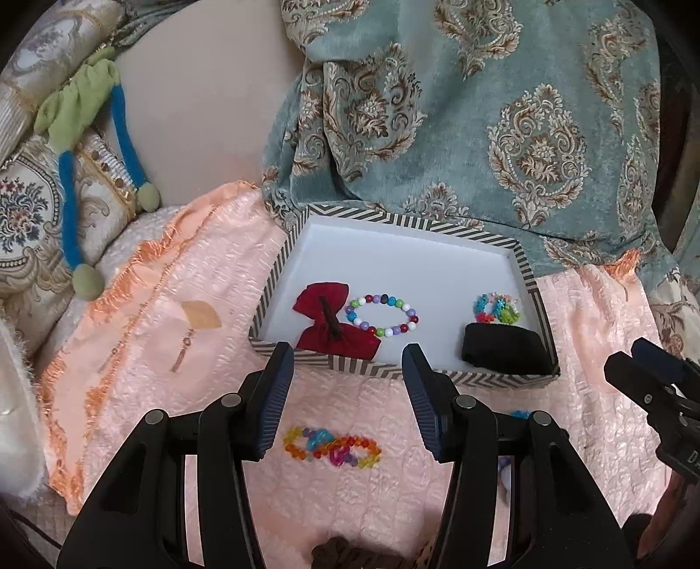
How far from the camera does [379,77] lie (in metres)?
0.330

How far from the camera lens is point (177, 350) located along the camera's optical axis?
10.48 inches

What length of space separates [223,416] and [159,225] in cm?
58.2

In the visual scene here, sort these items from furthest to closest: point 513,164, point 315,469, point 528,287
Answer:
point 513,164 → point 528,287 → point 315,469

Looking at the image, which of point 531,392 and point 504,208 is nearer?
point 531,392

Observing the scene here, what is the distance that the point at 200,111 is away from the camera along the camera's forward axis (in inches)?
15.78

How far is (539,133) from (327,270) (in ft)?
1.377

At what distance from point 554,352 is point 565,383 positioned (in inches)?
2.20

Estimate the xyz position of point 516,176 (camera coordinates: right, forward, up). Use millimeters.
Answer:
(279, 353, 182)

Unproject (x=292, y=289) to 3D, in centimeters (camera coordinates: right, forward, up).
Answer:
(-6.5, 31.9, -0.2)

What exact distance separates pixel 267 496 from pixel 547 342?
0.329 metres

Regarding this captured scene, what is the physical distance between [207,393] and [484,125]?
52.1 centimetres

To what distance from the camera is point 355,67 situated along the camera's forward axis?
0.964 ft

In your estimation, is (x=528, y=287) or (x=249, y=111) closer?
(x=528, y=287)

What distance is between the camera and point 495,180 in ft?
1.192

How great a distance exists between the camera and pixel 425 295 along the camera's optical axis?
1.047 ft

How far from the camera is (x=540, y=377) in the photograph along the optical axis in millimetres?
212

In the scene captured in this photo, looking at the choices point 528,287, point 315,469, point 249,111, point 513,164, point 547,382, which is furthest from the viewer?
point 249,111

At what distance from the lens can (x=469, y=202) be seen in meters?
0.386

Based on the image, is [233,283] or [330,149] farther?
[330,149]

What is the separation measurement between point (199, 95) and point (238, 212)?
28.0 cm

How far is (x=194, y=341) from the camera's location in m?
0.278

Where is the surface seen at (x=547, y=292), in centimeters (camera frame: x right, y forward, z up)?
(30.7, 32.8, -0.8)
